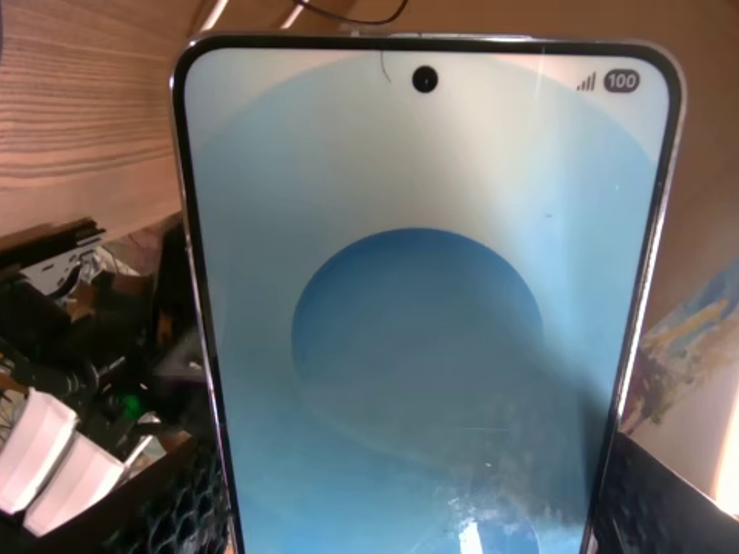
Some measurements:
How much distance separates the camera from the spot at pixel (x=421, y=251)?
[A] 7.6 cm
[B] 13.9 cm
A
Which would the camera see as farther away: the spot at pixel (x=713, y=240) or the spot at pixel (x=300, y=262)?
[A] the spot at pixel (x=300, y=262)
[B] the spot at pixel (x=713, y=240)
B
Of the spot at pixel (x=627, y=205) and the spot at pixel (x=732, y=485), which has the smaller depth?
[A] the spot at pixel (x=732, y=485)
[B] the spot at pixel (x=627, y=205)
B
